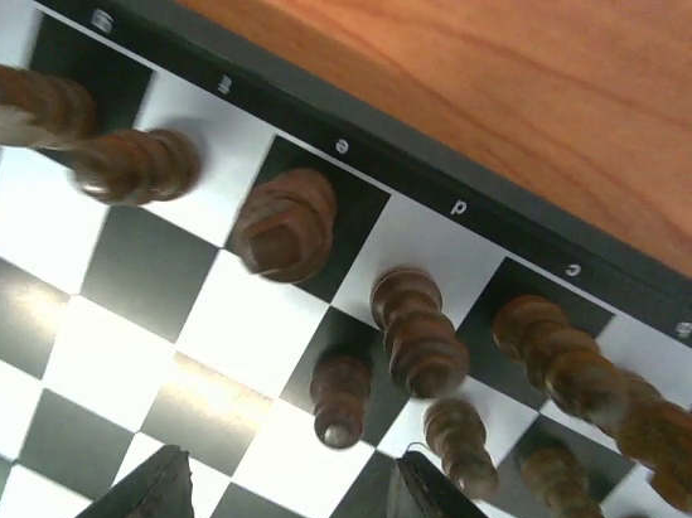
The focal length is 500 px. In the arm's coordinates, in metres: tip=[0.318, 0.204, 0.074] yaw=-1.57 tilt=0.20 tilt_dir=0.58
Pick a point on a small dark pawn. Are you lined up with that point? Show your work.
Small dark pawn: at (125, 166)
Going straight down, the gripper lands at: (305, 421)
Error right in the picture ≈ -0.032 m
Error up in the picture ≈ 0.058 m
Picture right, in the arm's axes = (cos(yaw), sin(yaw)) = (cos(-1.57), sin(-1.57)) = (0.001, -1.000)
Picture up, in the arm's axes = (-sin(yaw), cos(yaw)) = (1.000, 0.001)
Move = error right × picture right + error up × picture up = -0.032 × (0.001, -1.000) + 0.058 × (1.000, 0.001) = (0.058, 0.032) m
Goal = tip + move = (0.318, 0.204) + (0.058, 0.032) = (0.376, 0.236) m
Length of the move = √(0.058² + 0.032²) = 0.066 m
Lined up (within 0.02 m)? 0.066 ≥ 0.02, so no
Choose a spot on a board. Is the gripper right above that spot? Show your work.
Board: at (71, 334)
Going straight down, the gripper lands at: (305, 421)
Error right in the picture ≈ -0.070 m
Error up in the picture ≈ 0.011 m
Picture right, in the arm's axes = (cos(yaw), sin(yaw)) = (cos(-1.57), sin(-1.57)) = (0.001, -1.000)
Picture up, in the arm's axes = (-sin(yaw), cos(yaw)) = (1.000, 0.001)
Move = error right × picture right + error up × picture up = -0.070 × (0.001, -1.000) + 0.011 × (1.000, 0.001) = (0.011, 0.070) m
Goal = tip + move = (0.318, 0.204) + (0.011, 0.070) = (0.329, 0.274) m
Length of the move = √(0.011² + 0.070²) = 0.071 m
Lined up (within 0.02 m)? 0.071 ≥ 0.02, so no
